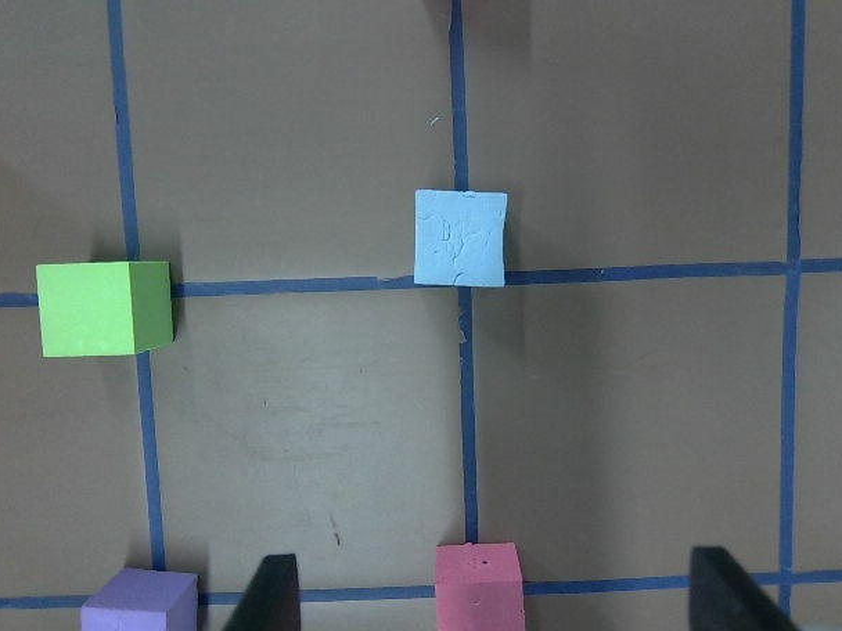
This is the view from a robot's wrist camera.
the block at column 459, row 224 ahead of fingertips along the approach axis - 25.9 cm
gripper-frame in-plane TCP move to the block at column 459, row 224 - 0.2 cm left / 9.8 cm up
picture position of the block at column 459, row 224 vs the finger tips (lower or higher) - higher
